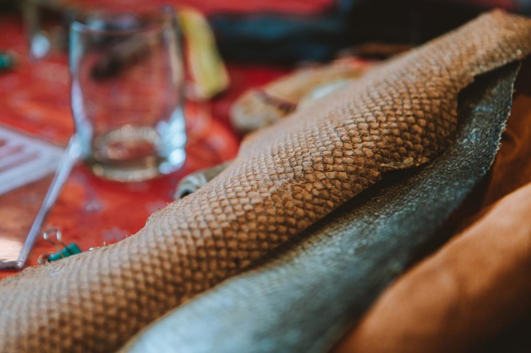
Need depth of the glass rim from the camera. Answer in cm.
=> 43.5
Need depth of the glass base from the camera. Answer in cm.
=> 46.1
Need depth of the spot at (346, 25) from the camera. Answer in cm.
=> 58.7
